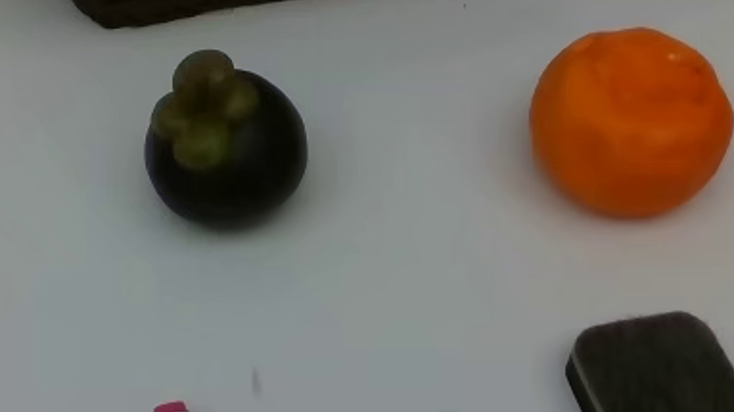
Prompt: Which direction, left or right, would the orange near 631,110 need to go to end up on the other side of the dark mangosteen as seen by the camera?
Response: left

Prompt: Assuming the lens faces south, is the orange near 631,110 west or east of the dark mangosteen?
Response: west

